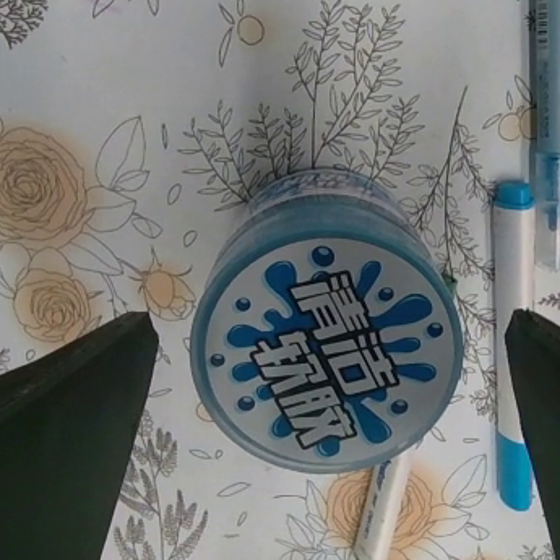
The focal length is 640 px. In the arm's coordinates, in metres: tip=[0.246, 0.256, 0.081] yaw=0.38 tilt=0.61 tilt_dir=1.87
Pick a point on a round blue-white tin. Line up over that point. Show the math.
Round blue-white tin: at (328, 344)
Going straight down, the gripper lands at: (329, 324)
Error right in the image ≈ -0.001 m
Error up in the image ≈ -0.004 m
Image right, in the arm's axes = (cos(yaw), sin(yaw)) = (cos(0.38), sin(0.38)) = (0.929, 0.371)
Image up, in the arm's axes = (-sin(yaw), cos(yaw)) = (-0.371, 0.929)
Move = error right × image right + error up × image up = -0.001 × (0.929, 0.371) + (-0.004) × (-0.371, 0.929) = (0.001, -0.004) m
New position = tip + move = (0.246, 0.256) + (0.001, -0.004) = (0.247, 0.252) m
Distance to move = √(0.001² + (-0.004)²) = 0.004 m
Already lined up (within 0.02 m)? 0.004 < 0.02, so yes
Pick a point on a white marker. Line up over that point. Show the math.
White marker: at (390, 478)
Going straight down, the gripper lands at: (329, 324)
Error right in the image ≈ 0.025 m
Error up in the image ≈ -0.084 m
Image right, in the arm's axes = (cos(yaw), sin(yaw)) = (cos(0.38), sin(0.38)) = (0.929, 0.371)
Image up, in the arm's axes = (-sin(yaw), cos(yaw)) = (-0.371, 0.929)
Move = error right × image right + error up × image up = 0.025 × (0.929, 0.371) + (-0.084) × (-0.371, 0.929) = (0.054, -0.069) m
New position = tip + move = (0.246, 0.256) + (0.054, -0.069) = (0.300, 0.187) m
Distance to move = √(0.054² + (-0.069)²) = 0.088 m
Already lined up (within 0.02 m)? 0.088 ≥ 0.02, so no
